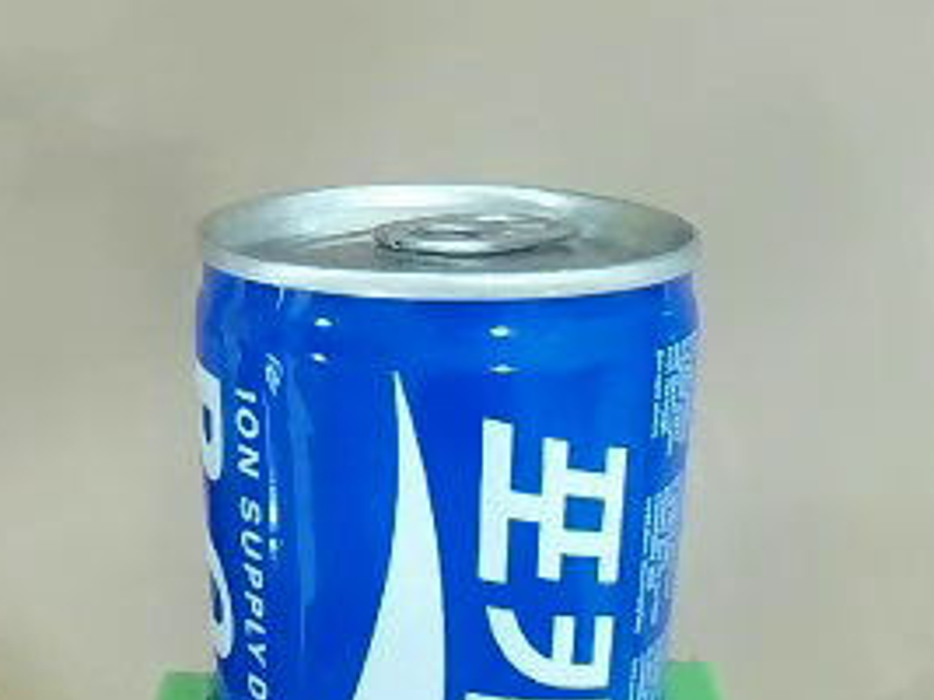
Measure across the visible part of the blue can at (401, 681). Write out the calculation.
True span ≈ 4.4 cm
Endpoints: (214, 679), (661, 685)
Apparent span = √((661 − 214)² + (685 − 679)²) = 447 px
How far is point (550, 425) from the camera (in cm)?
10.6
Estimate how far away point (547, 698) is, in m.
0.11
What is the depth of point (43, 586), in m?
0.46
